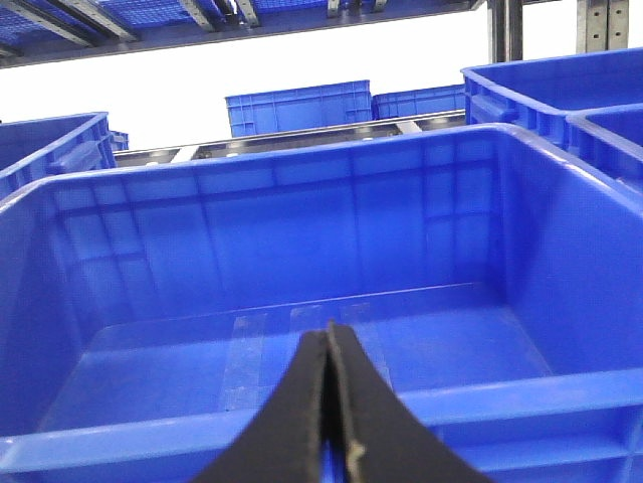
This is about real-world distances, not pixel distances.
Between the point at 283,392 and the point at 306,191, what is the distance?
1.189 feet

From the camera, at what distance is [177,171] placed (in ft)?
1.412

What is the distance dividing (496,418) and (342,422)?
106 mm

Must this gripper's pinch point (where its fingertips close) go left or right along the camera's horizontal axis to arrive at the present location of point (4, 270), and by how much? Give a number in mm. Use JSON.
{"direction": "left", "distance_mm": 236}

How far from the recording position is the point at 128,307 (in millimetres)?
484

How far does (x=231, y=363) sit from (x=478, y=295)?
0.778 feet

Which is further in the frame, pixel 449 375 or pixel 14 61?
pixel 14 61

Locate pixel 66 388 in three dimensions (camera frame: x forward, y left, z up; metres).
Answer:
(0.416, 0.217, -0.132)

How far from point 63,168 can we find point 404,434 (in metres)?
0.576

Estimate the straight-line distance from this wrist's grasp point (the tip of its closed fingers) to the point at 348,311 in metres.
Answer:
0.359

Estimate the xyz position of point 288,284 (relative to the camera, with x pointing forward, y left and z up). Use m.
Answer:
(0.483, 0.036, -0.052)

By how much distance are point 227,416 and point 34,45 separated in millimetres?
2023

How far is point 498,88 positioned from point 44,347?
0.531 m

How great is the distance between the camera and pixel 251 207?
17.58 inches

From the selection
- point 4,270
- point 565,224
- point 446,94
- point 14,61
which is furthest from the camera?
point 14,61

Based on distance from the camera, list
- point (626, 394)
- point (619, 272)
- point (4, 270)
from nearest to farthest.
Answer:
point (626, 394) < point (619, 272) < point (4, 270)

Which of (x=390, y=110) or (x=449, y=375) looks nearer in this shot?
(x=449, y=375)

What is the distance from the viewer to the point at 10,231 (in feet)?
1.244

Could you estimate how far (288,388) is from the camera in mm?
86

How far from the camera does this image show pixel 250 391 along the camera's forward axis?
392 mm

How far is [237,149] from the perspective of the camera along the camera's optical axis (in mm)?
1050

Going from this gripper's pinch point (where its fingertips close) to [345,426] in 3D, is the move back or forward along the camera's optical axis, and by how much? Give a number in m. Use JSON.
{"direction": "back", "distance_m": 0.041}

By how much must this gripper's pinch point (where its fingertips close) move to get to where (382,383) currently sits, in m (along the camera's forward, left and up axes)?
(-0.029, -0.009, 0.005)

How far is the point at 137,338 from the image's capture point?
0.469 metres

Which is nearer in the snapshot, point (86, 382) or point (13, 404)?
point (13, 404)

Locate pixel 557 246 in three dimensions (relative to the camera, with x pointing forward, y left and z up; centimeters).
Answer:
(35.0, -16.3, -1.0)

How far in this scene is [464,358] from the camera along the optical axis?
1.293ft
